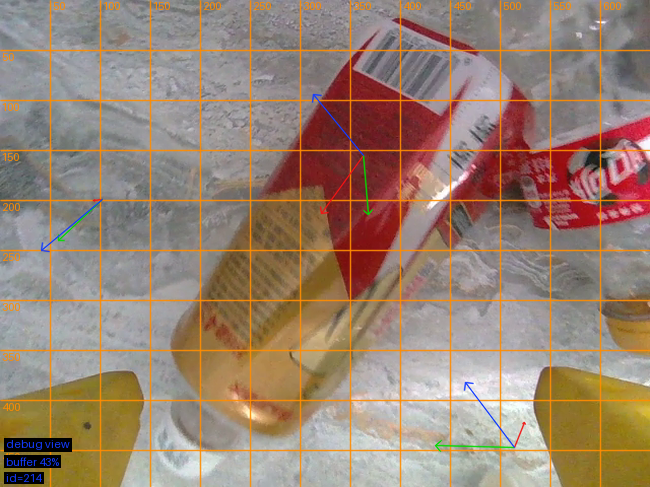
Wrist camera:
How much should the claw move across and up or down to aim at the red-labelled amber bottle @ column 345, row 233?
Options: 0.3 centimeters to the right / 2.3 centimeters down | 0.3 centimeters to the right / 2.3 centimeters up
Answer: 0.3 centimeters to the right / 2.3 centimeters up
